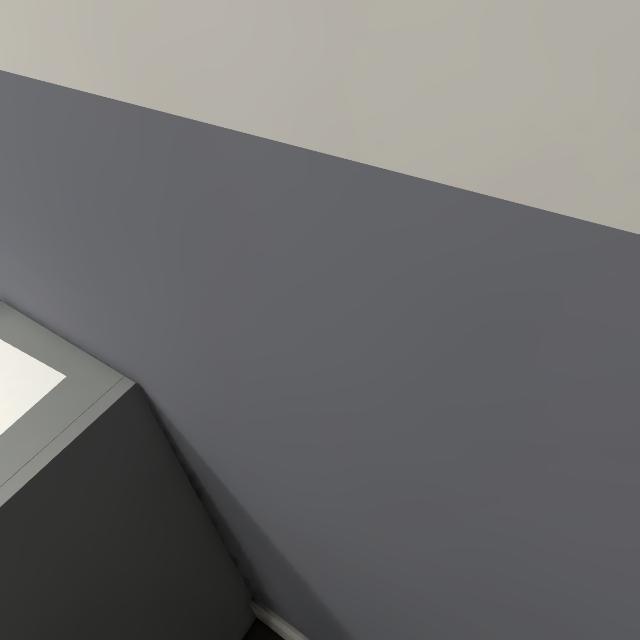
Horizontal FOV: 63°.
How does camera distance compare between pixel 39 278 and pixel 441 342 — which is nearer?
pixel 441 342

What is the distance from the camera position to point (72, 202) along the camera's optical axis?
0.36 meters

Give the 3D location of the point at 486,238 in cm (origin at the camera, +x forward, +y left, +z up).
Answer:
(18.6, -5.9, 2.9)

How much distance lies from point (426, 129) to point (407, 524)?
0.30 metres

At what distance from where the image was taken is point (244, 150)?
0.23 metres

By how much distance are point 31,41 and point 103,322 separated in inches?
10.66

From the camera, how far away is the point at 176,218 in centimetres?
29.8

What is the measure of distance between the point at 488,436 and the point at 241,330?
0.17 metres

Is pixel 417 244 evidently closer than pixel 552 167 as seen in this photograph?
No

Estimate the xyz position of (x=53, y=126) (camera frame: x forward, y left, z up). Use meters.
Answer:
(0.311, 0.159, 0.115)

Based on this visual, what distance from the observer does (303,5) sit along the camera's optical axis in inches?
6.67

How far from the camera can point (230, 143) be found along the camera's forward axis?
23.2 centimetres

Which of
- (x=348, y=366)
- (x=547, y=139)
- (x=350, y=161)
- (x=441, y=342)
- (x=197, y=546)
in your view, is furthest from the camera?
(x=197, y=546)

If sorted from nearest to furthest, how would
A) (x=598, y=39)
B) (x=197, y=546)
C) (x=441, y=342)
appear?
(x=598, y=39)
(x=441, y=342)
(x=197, y=546)

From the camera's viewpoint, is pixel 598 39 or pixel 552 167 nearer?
pixel 598 39

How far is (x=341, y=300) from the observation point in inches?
10.17

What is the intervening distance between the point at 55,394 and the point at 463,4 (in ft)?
1.76

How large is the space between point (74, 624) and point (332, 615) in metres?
0.33

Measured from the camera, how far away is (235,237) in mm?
276

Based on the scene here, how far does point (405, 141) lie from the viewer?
18.0cm

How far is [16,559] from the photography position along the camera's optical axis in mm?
498

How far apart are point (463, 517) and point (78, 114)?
32.8cm

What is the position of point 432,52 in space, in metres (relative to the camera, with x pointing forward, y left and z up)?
(0.155, -0.033, 0.079)
